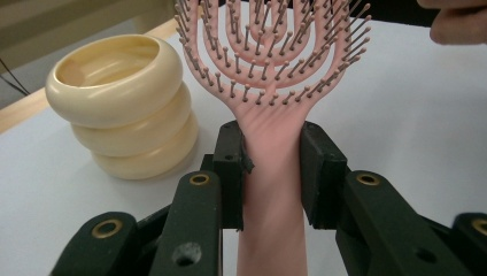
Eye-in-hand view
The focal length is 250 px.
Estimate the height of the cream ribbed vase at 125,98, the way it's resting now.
It's 100 mm tall.

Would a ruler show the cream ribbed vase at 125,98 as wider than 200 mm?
No

